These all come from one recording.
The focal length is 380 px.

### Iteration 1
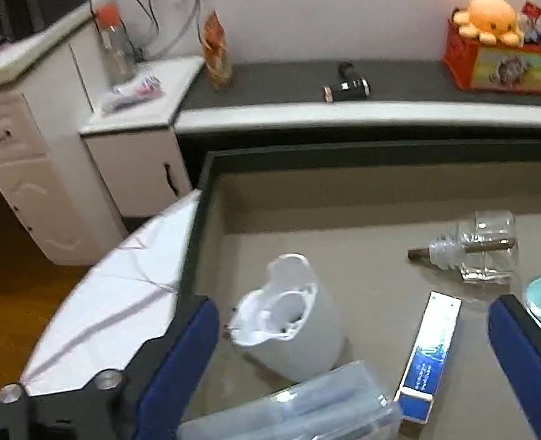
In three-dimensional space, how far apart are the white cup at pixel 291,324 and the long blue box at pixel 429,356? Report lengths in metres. 0.075
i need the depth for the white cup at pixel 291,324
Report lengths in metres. 0.184
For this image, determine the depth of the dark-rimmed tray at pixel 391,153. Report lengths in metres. 0.248

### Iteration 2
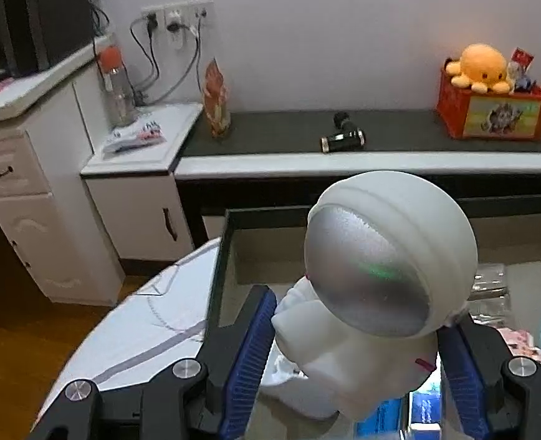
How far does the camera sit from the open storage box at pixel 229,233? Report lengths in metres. 0.277

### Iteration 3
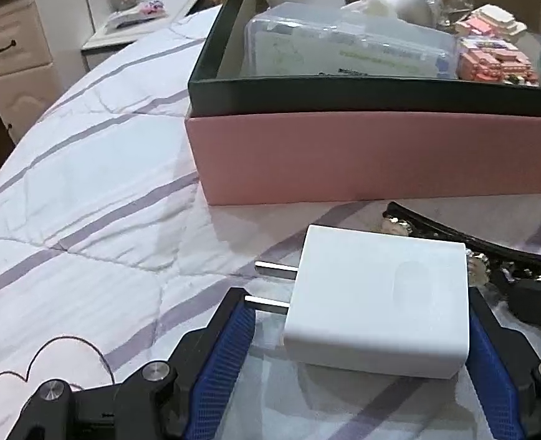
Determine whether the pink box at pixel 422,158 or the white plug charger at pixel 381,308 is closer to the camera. white plug charger
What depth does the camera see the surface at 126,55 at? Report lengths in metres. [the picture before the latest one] 1.158
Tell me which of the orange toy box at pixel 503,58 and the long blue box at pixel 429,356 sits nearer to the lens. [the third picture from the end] long blue box
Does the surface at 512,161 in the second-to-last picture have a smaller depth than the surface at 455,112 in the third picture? No.
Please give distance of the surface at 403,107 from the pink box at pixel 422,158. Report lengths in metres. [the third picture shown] 0.025
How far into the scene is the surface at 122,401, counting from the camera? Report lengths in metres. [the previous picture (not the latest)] 0.077
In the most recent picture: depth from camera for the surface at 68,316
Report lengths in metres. 0.132
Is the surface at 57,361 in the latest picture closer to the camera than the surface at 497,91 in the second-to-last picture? Yes.
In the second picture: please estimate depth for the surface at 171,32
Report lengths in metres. 1.101
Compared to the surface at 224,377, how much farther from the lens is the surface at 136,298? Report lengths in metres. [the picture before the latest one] 0.220
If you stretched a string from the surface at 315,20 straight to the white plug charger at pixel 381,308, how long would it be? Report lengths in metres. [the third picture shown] 0.112
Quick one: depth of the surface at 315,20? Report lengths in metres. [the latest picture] 0.139
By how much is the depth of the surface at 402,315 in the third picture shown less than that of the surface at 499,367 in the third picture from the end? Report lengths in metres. 0.087
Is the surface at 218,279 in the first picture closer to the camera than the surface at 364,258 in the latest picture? No.
